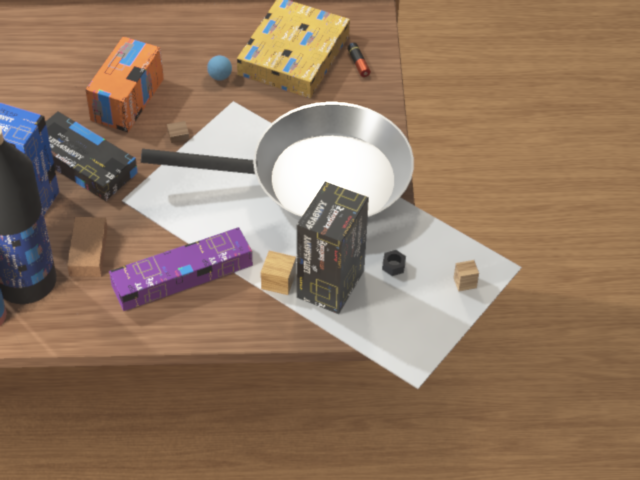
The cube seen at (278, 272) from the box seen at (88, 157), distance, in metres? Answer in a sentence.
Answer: The segment joining the cube seen at (278, 272) and the box seen at (88, 157) has a length of 0.36 m.
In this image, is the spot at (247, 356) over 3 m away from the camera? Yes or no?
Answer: No.
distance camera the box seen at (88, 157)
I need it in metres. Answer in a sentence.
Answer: The range from the camera to the box seen at (88, 157) is 2.14 m.
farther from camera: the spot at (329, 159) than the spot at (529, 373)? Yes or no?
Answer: No.
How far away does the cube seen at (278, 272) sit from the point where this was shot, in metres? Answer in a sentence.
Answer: The z-distance from the camera to the cube seen at (278, 272) is 2.00 m.
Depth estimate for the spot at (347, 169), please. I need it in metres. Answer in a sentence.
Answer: The distance from the camera to the spot at (347, 169) is 2.17 m.
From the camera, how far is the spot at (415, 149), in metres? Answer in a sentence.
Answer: The z-distance from the camera to the spot at (415, 149) is 3.31 m.
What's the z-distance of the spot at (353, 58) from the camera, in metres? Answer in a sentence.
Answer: The distance between the camera and the spot at (353, 58) comes out to 2.31 m.
